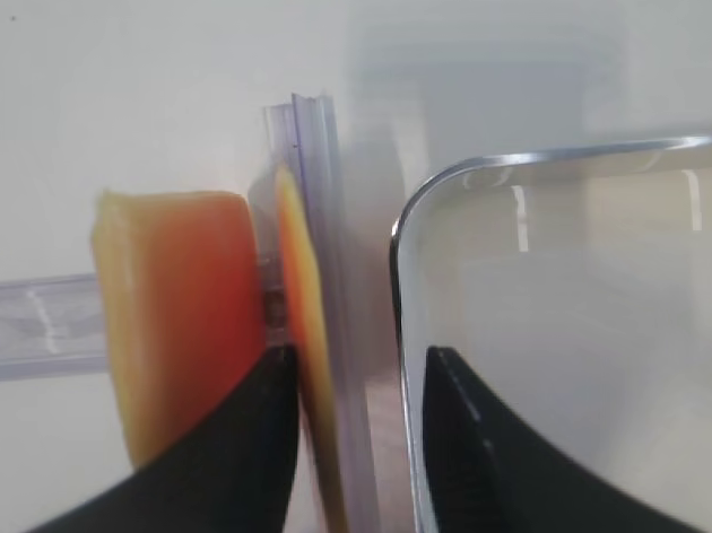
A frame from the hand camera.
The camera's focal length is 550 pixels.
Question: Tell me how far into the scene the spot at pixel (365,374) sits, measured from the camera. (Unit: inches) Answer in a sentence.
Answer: Seen from the camera, the spot at pixel (365,374) lies at a depth of 7.6 in.

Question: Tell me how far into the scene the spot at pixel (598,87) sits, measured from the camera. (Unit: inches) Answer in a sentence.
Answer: Seen from the camera, the spot at pixel (598,87) lies at a depth of 6.6 in.

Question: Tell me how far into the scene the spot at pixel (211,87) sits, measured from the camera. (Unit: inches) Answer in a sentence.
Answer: Seen from the camera, the spot at pixel (211,87) lies at a depth of 6.9 in.

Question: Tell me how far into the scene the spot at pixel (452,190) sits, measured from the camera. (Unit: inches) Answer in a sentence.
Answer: Seen from the camera, the spot at pixel (452,190) lies at a depth of 7.0 in.

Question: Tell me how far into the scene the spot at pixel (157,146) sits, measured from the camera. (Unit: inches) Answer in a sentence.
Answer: Seen from the camera, the spot at pixel (157,146) lies at a depth of 7.1 in.

